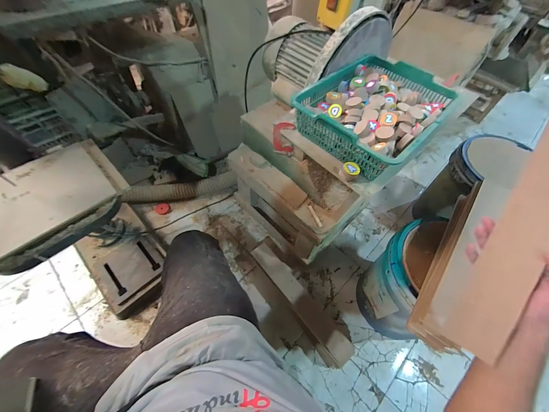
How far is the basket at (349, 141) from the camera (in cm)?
48.5
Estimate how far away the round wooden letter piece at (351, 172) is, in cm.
43.9
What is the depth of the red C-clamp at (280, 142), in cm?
55.1
